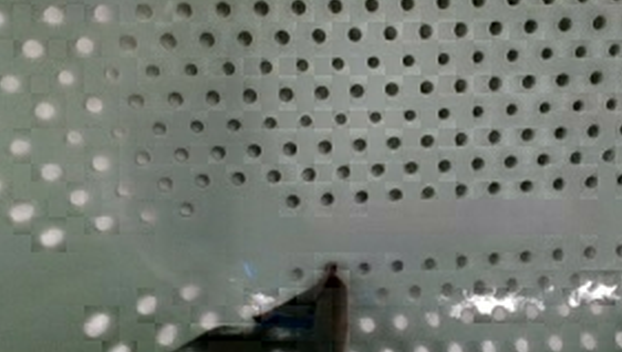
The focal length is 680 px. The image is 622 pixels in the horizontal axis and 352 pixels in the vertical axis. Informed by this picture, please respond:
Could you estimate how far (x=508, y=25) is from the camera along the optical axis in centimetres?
17.2

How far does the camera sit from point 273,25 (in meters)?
0.175

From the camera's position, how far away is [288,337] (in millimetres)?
123

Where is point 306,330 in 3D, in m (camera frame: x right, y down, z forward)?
(-0.001, 0.028, 0.125)

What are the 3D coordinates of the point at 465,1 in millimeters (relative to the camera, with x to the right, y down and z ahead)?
(39, -45, 171)

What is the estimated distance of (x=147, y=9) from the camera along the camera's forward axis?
0.576 ft

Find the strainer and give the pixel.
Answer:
[366,105]

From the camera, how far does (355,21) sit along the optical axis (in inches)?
6.84

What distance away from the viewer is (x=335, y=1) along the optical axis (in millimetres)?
175

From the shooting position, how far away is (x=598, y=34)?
171 mm

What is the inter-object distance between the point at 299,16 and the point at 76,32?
56mm

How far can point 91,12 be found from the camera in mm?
176
